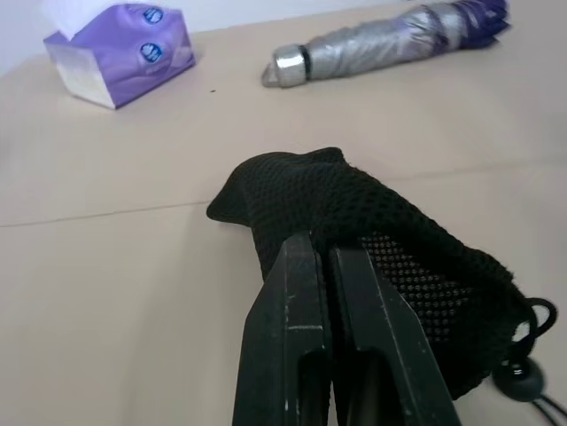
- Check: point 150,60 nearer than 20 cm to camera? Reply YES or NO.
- NO
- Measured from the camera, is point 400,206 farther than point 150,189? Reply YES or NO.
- NO
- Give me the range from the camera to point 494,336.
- 9.9 cm
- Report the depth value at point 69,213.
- 23.4 cm
